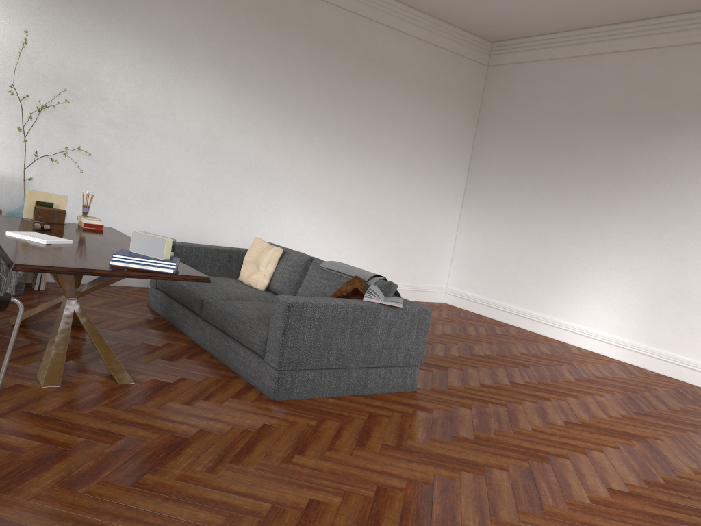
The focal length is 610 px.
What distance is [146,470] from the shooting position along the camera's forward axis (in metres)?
2.68

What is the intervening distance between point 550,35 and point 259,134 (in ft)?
13.8

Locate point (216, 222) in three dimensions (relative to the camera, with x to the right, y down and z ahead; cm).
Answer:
(-158, -63, 715)

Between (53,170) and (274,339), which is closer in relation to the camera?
(274,339)

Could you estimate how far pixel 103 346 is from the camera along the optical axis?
3.87 meters

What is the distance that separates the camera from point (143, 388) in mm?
3664

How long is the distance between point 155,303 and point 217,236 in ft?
5.45

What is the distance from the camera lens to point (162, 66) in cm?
646

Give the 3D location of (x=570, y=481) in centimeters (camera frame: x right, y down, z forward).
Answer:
(121, 113, 334)

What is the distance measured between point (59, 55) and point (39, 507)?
4.99 m

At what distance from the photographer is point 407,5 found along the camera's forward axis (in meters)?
8.07

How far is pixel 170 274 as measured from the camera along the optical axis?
3.37m

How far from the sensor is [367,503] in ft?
8.90

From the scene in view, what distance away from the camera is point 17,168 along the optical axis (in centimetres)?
587

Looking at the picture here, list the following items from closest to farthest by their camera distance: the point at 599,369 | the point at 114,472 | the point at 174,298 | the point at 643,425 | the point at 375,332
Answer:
the point at 114,472 → the point at 375,332 → the point at 643,425 → the point at 174,298 → the point at 599,369

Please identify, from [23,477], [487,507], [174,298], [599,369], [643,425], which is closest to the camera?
[23,477]

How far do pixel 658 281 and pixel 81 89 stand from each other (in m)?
6.52

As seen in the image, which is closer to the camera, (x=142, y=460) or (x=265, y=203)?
(x=142, y=460)

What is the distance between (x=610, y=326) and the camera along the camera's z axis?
24.0ft

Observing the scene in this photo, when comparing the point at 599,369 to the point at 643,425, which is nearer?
the point at 643,425

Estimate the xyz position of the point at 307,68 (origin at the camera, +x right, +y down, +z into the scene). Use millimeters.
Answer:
(-524, -2548, 7433)

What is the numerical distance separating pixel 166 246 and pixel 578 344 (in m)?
5.80

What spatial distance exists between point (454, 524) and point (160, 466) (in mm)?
1334
